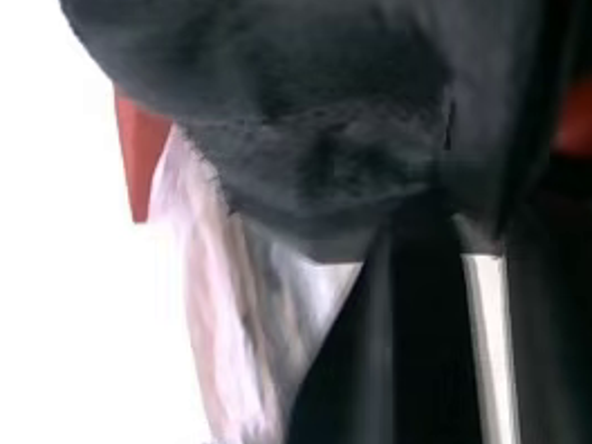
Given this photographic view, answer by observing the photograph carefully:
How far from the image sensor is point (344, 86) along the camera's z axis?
3.53 inches

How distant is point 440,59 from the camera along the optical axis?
0.274ft

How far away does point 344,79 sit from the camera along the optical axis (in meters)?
0.09

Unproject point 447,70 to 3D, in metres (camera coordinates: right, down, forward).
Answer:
(0.015, -0.015, 0.084)

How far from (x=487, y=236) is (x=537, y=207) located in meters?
0.01

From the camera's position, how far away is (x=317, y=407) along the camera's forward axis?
70 millimetres

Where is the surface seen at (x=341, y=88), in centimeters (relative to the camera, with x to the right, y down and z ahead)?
(0.5, -1.4, 9.0)

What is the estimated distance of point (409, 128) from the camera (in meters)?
0.09

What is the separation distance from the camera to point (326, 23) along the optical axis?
0.08 meters

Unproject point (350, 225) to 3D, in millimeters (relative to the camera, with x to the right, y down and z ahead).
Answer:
(7, 0, 107)

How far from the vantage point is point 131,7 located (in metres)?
0.09

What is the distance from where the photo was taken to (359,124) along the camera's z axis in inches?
3.68

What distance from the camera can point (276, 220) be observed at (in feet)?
0.36
